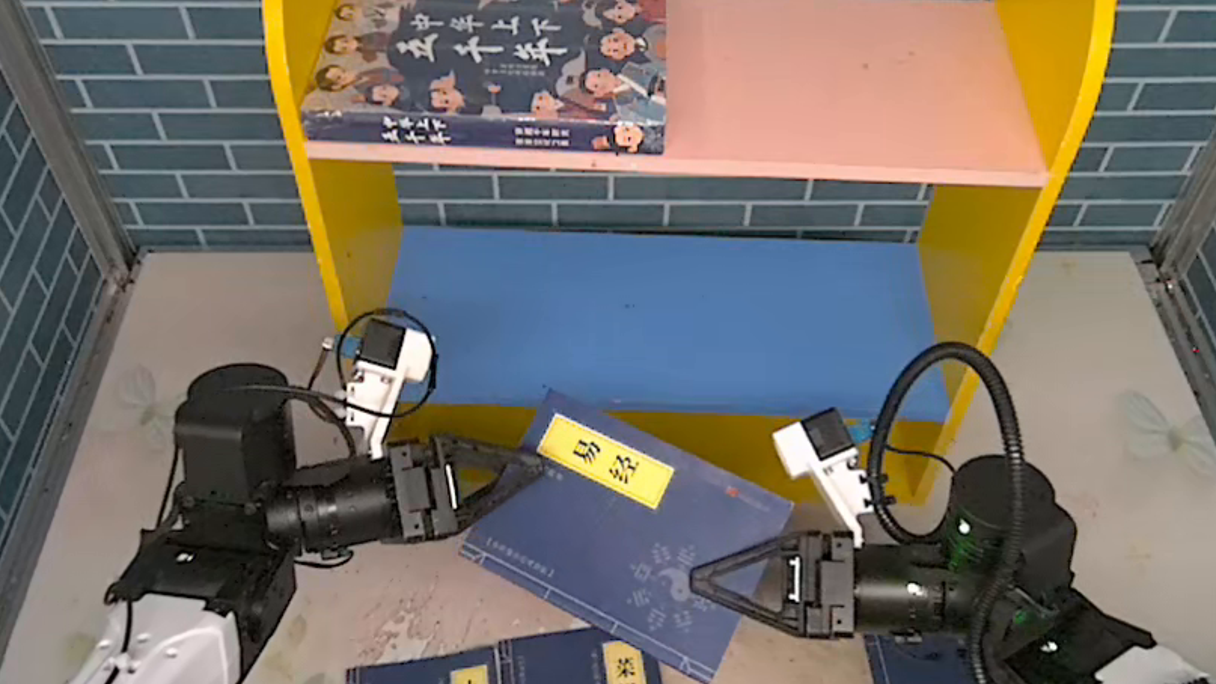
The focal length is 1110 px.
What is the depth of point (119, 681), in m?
0.53
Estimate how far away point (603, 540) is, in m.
0.74
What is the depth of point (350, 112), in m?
0.72
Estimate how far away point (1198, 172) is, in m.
1.20
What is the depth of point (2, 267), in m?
1.06
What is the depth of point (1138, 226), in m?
1.27
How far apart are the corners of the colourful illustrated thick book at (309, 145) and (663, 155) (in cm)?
23.3
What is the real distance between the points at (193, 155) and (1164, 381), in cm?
105.1
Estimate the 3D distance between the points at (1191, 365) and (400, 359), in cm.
88.6
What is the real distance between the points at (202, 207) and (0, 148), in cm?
22.5
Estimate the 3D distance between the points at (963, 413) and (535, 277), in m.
0.40
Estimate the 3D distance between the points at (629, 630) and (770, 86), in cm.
38.9
